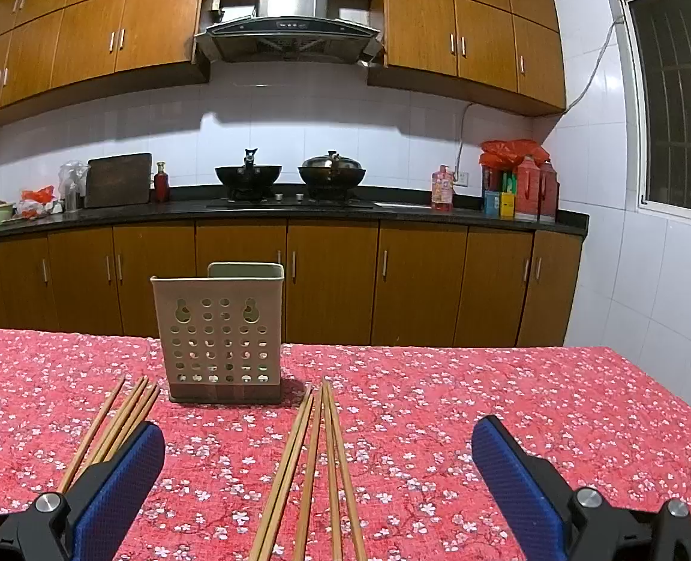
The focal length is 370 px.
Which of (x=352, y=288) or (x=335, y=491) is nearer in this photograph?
(x=335, y=491)

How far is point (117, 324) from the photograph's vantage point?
4.758ft

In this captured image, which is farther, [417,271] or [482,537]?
[417,271]

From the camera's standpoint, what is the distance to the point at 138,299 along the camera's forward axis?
1.442 m

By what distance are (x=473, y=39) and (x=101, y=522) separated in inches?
85.29

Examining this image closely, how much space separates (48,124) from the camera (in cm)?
162.6

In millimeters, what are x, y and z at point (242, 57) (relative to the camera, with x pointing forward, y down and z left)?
(1707, -1236, 534)

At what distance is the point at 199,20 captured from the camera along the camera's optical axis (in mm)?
1385

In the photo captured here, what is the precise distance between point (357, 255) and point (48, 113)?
7.048 feet

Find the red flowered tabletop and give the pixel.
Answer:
(500, 406)

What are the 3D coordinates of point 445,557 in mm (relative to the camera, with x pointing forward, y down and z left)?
(200, 191, -76)

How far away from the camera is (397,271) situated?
63.20 inches

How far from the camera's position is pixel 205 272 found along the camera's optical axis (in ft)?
4.815

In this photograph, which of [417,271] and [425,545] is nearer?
[425,545]

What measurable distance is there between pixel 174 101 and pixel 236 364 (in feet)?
6.506

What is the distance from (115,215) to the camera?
1385 millimetres

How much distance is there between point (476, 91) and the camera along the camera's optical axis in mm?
1805

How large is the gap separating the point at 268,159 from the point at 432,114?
99.6 cm
